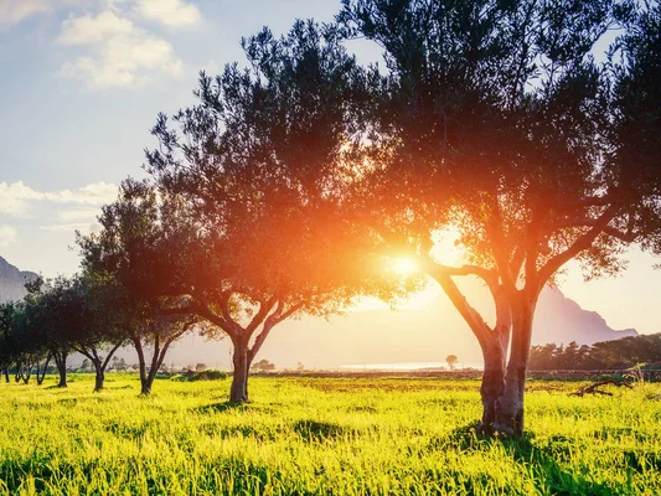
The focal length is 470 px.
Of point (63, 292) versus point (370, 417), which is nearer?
point (370, 417)

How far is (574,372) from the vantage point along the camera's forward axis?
188 feet

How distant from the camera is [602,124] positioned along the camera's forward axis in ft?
36.7

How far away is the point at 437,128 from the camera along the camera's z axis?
11743mm

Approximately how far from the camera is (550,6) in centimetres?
1152

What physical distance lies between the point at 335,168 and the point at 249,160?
2837 millimetres

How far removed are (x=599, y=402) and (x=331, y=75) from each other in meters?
19.5

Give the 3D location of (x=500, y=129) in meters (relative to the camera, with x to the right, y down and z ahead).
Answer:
(3.86, -2.70, 10.84)

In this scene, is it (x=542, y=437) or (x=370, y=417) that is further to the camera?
(x=370, y=417)

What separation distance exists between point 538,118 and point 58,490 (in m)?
12.3

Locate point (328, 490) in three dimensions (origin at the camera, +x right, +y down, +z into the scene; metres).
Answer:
(-0.04, 3.87, 7.58)

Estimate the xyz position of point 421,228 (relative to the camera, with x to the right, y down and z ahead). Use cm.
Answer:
(262, -56, 1380)

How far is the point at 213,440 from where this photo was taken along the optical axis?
11265mm

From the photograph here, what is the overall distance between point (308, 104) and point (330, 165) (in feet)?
5.94

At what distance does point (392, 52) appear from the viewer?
39.9 ft

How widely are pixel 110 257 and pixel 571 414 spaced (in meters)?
23.9

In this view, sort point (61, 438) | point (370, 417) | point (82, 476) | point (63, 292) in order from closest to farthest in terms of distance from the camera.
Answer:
point (82, 476) < point (61, 438) < point (370, 417) < point (63, 292)

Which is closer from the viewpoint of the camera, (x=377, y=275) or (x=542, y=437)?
(x=542, y=437)

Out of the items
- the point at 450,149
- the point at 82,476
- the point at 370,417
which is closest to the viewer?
the point at 82,476

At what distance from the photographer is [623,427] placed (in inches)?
554

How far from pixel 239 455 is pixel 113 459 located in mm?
2571

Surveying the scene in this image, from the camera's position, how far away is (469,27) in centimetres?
1149

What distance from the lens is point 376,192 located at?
1320cm
